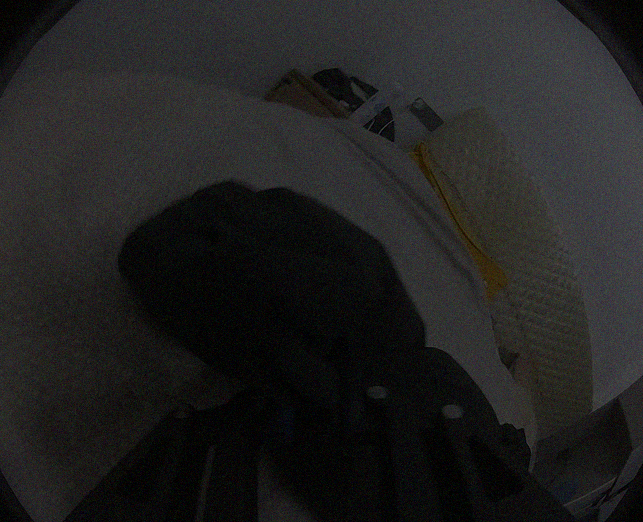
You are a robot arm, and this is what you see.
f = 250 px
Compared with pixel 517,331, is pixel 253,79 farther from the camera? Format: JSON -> {"result": false}
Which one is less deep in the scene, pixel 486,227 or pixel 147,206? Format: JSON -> {"result": "pixel 147,206"}
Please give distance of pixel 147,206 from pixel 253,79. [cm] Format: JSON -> {"result_cm": 85.0}
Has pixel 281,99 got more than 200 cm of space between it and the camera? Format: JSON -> {"result": false}
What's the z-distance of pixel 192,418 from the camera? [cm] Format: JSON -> {"result_cm": 6.6}
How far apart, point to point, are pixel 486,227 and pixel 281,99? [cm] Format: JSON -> {"result_cm": 90.1}
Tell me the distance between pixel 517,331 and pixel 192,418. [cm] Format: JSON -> {"result_cm": 116.0}
